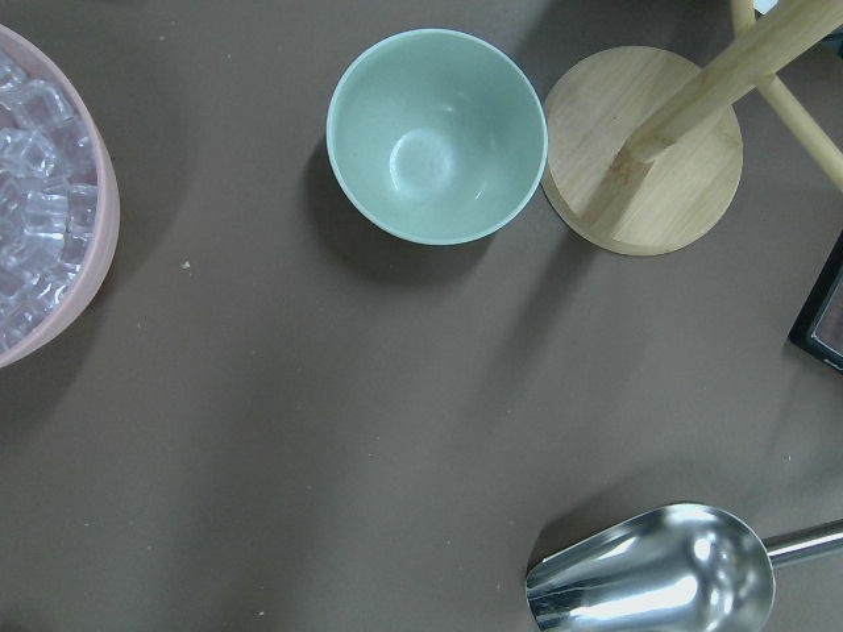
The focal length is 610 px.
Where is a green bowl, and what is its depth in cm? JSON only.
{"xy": [437, 131], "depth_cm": 41.3}
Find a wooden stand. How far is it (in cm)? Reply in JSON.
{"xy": [646, 158], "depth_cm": 41.6}
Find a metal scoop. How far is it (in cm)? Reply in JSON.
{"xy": [682, 566], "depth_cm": 39.0}
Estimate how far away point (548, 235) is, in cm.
42.5
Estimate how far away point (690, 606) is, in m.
0.39
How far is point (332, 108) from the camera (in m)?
0.36
